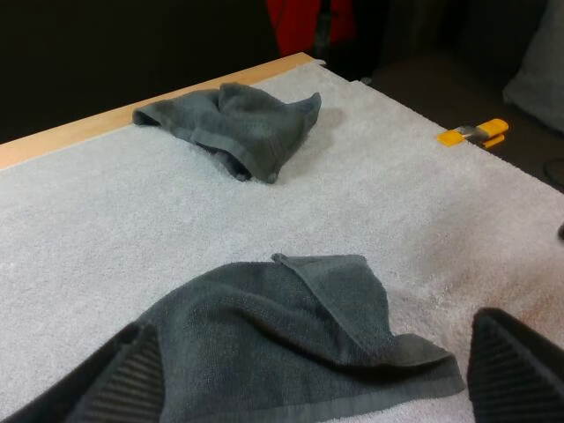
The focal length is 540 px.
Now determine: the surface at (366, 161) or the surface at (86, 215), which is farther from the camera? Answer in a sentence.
The surface at (366, 161) is the farther one.
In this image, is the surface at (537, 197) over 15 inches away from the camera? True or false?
True.
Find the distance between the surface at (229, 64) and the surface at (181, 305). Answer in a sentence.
The distance is about 28 inches.
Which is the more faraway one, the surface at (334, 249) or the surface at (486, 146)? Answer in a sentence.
That's the surface at (486, 146).
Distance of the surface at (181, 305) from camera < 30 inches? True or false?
True.
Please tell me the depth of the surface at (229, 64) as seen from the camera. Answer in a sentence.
It's about 43 inches away.
